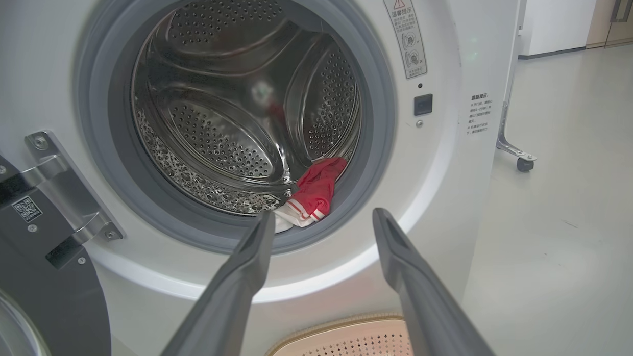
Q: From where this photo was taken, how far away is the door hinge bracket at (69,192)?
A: Approximately 10.6 in.
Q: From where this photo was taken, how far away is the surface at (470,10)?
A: Approximately 9.3 in.
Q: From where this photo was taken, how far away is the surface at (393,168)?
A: Approximately 12.9 in.
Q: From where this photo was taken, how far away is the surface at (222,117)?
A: Approximately 23.1 in.
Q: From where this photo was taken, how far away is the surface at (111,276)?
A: Approximately 12.8 in.
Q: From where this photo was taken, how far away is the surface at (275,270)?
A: Approximately 14.6 in.
